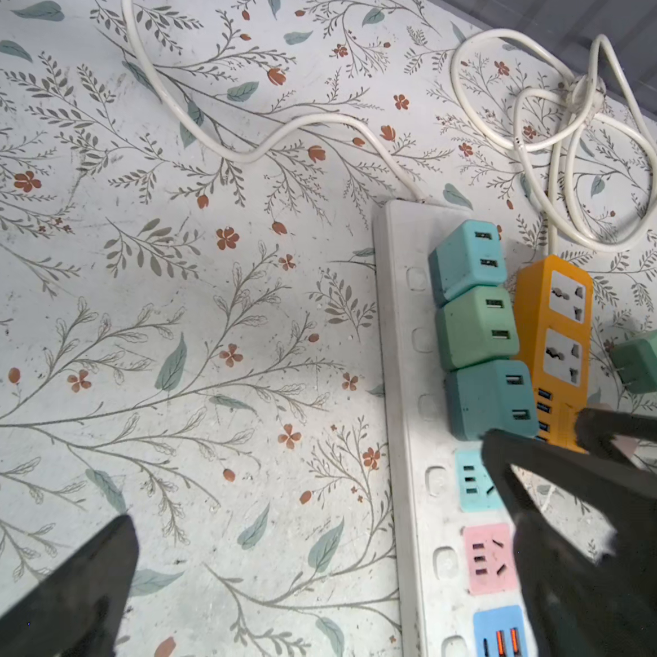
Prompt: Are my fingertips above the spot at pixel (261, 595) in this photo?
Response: Yes.

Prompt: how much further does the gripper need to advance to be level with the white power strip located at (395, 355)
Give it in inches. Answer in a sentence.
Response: In the gripper's forward direction, the gap from the tips to the white power strip located at (395, 355) measures 6.1 in.

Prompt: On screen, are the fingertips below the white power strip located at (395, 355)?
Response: Yes.

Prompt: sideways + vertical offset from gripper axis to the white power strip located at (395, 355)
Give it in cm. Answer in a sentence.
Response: The sideways and vertical offset from the gripper's axis to the white power strip located at (395, 355) is 4.8 cm to the right and 4.9 cm down.

